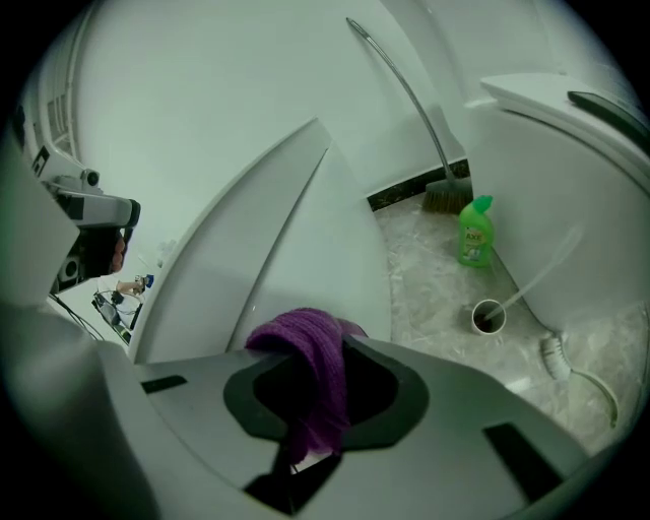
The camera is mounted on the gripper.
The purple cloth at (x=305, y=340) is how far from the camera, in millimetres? Looks like 88 millimetres.
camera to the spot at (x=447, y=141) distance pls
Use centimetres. Around 44.1 centimetres.
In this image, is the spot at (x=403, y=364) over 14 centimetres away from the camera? Nope
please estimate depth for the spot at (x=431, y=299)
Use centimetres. Somewhere near 39.6 centimetres.
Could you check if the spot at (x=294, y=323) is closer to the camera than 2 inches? Nope
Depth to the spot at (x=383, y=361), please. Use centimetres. I'd estimate 6.6 centimetres.
